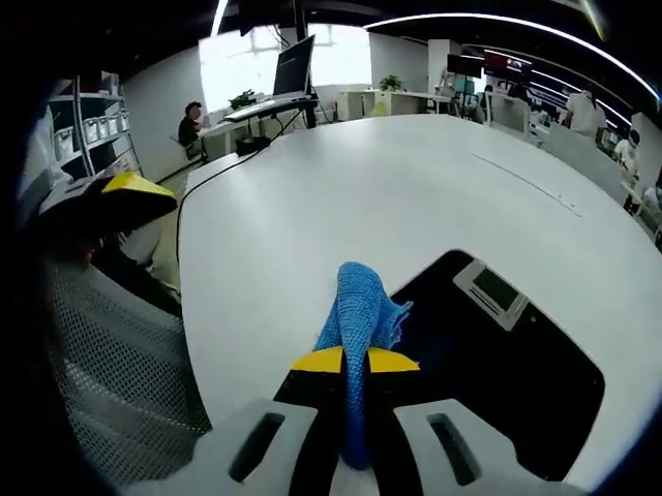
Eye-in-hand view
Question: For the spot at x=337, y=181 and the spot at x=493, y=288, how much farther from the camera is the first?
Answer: 15.7cm

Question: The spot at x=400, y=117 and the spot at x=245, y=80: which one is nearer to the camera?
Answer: The spot at x=400, y=117

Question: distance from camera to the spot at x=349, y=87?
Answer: 394.0cm

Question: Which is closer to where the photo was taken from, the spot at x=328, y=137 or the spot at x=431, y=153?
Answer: The spot at x=431, y=153

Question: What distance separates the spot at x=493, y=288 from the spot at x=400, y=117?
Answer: 84.5cm

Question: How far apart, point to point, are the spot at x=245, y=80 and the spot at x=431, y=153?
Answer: 422.2cm

